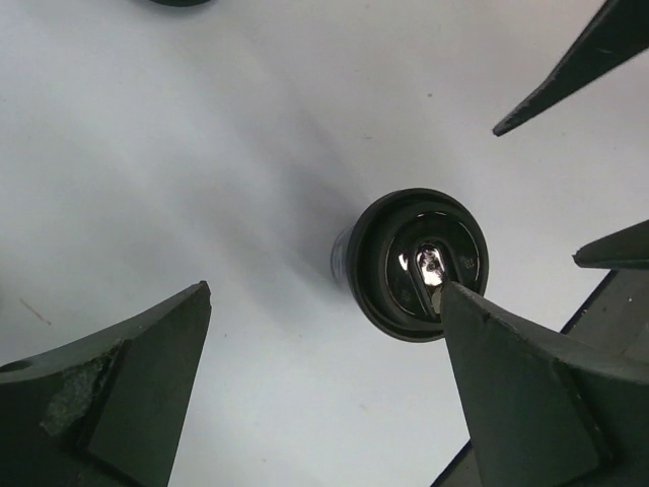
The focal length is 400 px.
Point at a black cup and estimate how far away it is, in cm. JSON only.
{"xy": [416, 240], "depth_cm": 21.5}
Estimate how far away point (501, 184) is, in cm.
35.6
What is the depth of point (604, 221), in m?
0.388
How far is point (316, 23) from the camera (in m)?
0.312
